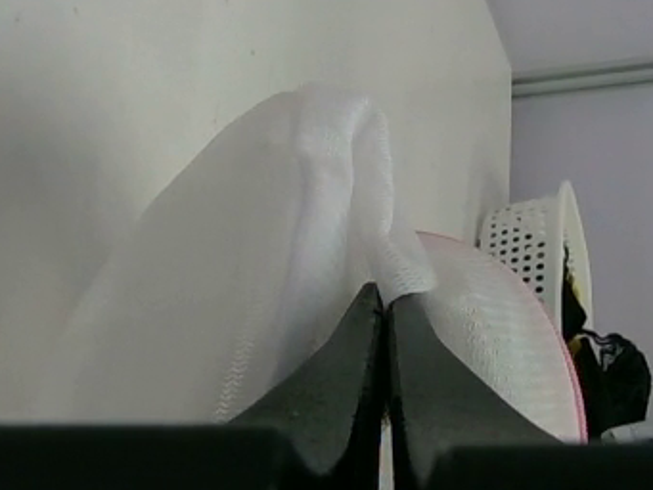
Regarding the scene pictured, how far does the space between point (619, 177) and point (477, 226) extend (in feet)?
0.912

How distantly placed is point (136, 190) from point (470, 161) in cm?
49.9

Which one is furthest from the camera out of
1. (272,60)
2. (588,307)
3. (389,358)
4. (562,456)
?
(588,307)

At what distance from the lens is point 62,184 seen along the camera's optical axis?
24.9 centimetres

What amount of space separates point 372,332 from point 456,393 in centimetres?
2.7

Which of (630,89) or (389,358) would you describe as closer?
(389,358)

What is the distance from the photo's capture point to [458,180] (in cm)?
68.7

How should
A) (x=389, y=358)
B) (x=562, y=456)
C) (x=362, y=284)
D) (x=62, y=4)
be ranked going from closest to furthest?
1. (x=562, y=456)
2. (x=389, y=358)
3. (x=362, y=284)
4. (x=62, y=4)

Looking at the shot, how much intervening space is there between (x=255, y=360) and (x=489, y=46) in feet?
2.521

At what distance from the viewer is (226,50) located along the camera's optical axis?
34.0 centimetres

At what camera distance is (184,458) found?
0.035 m

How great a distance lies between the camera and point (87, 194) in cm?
25.9

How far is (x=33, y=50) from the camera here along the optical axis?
24.0cm

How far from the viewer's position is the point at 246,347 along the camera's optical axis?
0.489 feet

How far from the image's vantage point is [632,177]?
89.8 centimetres

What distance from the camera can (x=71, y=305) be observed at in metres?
0.251

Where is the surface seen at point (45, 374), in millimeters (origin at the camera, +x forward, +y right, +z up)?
(235, -84, -39)

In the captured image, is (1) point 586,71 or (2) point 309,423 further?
(1) point 586,71

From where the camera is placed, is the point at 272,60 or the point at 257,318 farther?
the point at 272,60

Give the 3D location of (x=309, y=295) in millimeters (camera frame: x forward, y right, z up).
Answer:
(143, -3, -9)

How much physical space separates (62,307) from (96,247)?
0.024 m

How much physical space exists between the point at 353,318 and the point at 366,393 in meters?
0.030

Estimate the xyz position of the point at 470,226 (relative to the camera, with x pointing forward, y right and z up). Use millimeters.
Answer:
(717, 139, 18)
